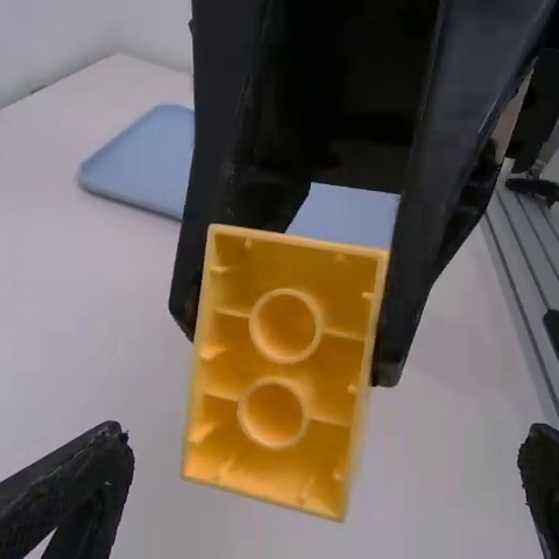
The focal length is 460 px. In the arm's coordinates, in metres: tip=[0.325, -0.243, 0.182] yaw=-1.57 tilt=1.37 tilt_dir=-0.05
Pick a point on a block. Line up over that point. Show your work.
Block: pixel (278, 370)
Going straight down, the gripper lands at: (323, 448)
Error right in the image ≈ -0.014 m
Error up in the image ≈ 0.001 m
Image right, in the arm's axes = (cos(yaw), sin(yaw)) = (cos(-1.57), sin(-1.57)) = (0.001, -1.000)
Image up, in the arm's axes = (-sin(yaw), cos(yaw)) = (1.000, 0.001)
Move = error right × image right + error up × image up = -0.014 × (0.001, -1.000) + 0.001 × (1.000, 0.001) = (0.001, 0.014) m
Goal = tip + move = (0.325, -0.243) + (0.001, 0.014) = (0.326, -0.229) m
Distance to move = √(0.001² + 0.014²) = 0.014 m
Lined up to begin with (within 0.02 m)? 0.014 < 0.02, so yes
